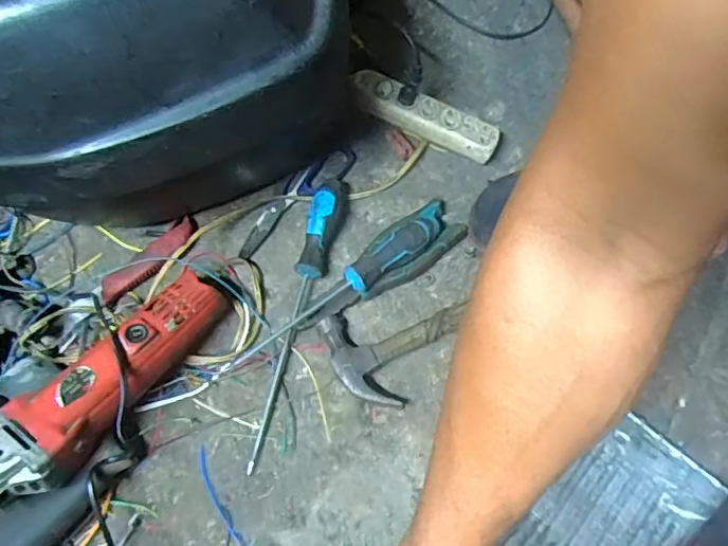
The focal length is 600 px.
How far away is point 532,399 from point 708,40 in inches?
6.76

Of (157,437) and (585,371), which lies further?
(157,437)

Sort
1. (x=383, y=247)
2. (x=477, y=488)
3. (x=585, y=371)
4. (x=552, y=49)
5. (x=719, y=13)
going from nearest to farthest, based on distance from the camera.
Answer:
(x=719, y=13), (x=585, y=371), (x=477, y=488), (x=383, y=247), (x=552, y=49)

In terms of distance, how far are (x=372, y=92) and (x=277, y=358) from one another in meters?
0.31

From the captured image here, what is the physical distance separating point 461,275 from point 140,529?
1.295ft

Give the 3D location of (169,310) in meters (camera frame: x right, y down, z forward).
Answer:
(-0.180, 0.035, 0.557)

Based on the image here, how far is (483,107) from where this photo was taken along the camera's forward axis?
741mm

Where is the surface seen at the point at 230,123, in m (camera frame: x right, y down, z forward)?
(-0.110, -0.123, 0.492)

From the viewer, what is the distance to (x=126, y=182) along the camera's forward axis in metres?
0.50

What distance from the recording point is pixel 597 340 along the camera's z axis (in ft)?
0.93

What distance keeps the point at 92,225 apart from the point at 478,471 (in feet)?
1.68

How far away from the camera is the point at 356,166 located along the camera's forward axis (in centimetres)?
69.6

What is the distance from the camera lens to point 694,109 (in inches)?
8.53

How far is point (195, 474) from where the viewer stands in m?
0.56

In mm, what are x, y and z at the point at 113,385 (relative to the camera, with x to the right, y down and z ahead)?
(-215, 97, 515)

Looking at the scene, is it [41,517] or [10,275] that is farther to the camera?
[10,275]

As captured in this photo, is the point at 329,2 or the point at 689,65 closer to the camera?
the point at 689,65

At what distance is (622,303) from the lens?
10.92 inches

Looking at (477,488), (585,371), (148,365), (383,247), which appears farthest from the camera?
(383,247)

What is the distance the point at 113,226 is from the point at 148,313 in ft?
0.49

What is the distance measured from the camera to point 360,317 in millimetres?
625

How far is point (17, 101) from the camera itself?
0.43 m

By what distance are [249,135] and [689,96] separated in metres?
0.38
